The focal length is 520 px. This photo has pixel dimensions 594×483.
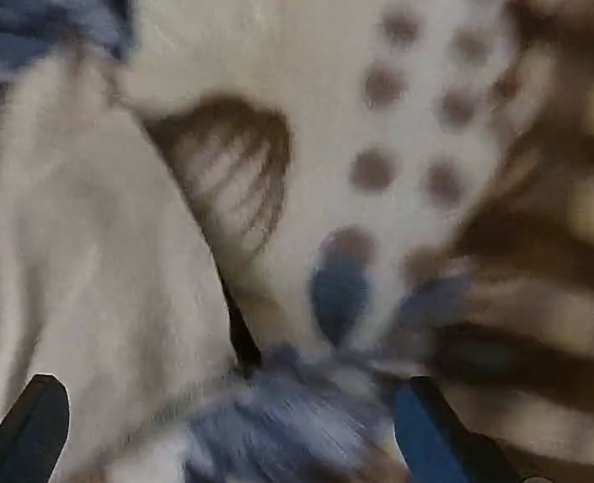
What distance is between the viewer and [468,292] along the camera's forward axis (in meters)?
0.137

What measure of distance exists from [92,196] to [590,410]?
0.164 m

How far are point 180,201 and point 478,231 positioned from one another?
0.272 feet

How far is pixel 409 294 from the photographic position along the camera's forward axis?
13.9 cm

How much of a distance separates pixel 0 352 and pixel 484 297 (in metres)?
0.153

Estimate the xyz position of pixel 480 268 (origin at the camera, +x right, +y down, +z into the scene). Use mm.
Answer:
(50, 7, 136)

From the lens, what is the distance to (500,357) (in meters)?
0.137

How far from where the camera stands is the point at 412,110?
0.442 ft

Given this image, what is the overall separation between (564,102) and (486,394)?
8.4 cm

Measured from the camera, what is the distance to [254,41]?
0.453 feet

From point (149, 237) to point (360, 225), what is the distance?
2.35 inches

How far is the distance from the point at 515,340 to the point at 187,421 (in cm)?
9.9

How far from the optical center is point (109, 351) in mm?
147

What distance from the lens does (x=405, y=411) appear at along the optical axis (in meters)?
0.112

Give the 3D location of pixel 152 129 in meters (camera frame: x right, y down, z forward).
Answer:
(-0.042, -0.033, 0.145)

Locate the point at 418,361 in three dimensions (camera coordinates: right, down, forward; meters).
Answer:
(0.034, 0.033, 0.141)

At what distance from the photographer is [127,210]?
5.76 inches

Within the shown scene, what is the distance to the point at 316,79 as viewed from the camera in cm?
13.7
